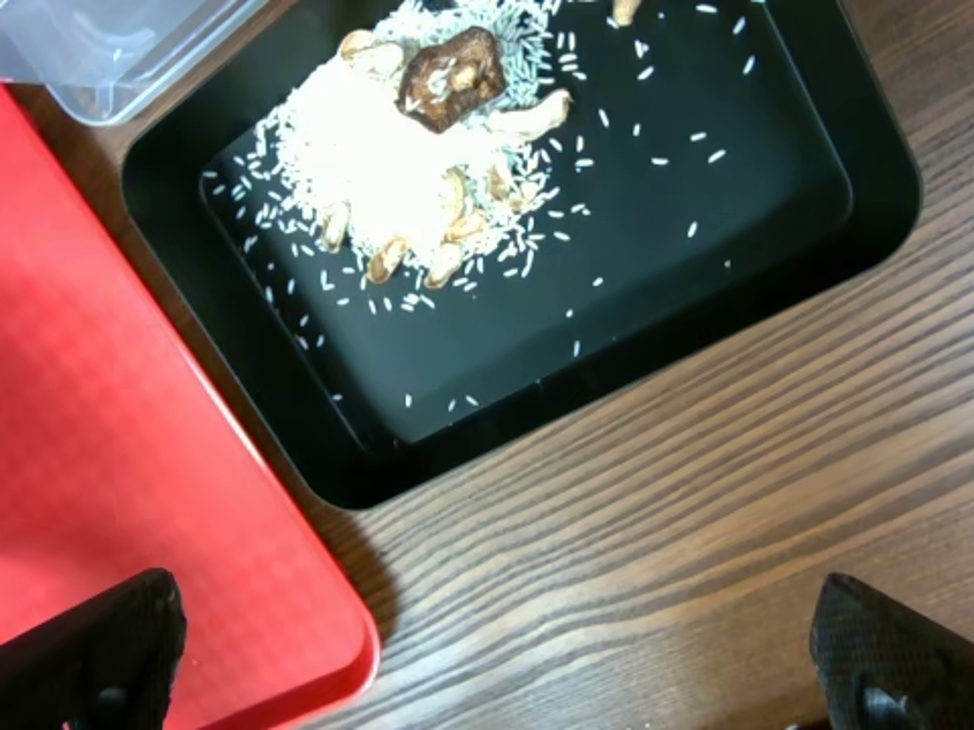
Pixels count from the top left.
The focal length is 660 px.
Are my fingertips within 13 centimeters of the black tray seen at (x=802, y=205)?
No.
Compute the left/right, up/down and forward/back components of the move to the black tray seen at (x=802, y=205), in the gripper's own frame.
Right by 11.9 centimeters / up by 2.1 centimeters / forward by 19.0 centimeters.
